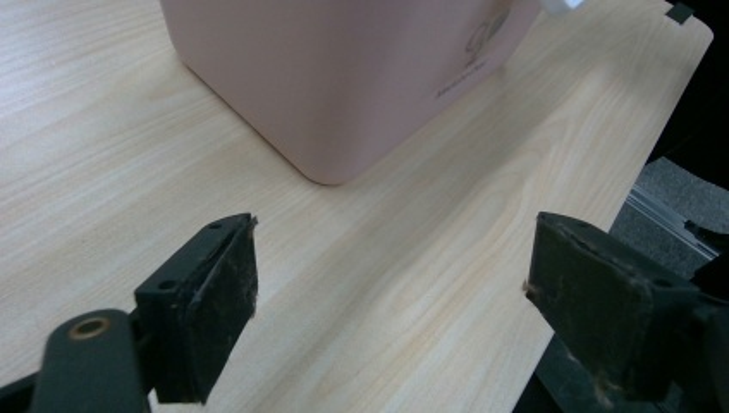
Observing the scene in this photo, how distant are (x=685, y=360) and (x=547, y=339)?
13.4 cm

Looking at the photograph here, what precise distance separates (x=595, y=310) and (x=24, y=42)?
0.992 ft

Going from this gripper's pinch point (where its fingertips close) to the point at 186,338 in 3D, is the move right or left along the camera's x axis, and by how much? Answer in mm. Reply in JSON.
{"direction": "left", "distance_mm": 41}

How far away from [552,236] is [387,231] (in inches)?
4.49

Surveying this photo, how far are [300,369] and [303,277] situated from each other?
0.131ft

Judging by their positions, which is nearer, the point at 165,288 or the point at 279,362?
the point at 165,288

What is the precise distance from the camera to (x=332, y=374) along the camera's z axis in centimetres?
15.6

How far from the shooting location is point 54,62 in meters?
0.211

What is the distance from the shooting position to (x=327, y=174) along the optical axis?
19.3 centimetres

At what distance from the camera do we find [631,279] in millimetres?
66

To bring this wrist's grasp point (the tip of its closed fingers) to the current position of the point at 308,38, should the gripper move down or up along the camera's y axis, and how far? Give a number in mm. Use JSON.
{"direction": "up", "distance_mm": 70}

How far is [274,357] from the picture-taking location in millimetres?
155

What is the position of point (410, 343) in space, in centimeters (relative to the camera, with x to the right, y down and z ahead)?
(2.1, 6.2, 17.0)

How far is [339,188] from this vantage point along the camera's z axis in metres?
0.206

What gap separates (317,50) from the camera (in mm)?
139

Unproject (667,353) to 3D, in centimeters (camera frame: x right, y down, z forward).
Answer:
(5.3, 2.6, 6.5)

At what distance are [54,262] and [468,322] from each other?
0.186 m

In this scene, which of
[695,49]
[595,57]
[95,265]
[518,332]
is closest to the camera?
[95,265]

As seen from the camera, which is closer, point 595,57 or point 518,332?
point 518,332

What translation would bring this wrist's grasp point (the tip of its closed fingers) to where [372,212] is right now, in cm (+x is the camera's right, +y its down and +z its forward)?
(-0.6, -0.4, 8.8)

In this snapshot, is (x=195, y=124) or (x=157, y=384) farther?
(x=195, y=124)

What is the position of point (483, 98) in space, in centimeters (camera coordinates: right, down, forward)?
(8.7, -7.9, 27.3)

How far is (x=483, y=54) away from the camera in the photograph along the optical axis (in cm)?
22.6

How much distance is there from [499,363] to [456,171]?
111 millimetres

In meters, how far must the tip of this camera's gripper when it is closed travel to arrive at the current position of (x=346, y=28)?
0.071

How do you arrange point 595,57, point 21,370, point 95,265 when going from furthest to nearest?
point 595,57
point 95,265
point 21,370

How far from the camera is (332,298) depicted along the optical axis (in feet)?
0.568
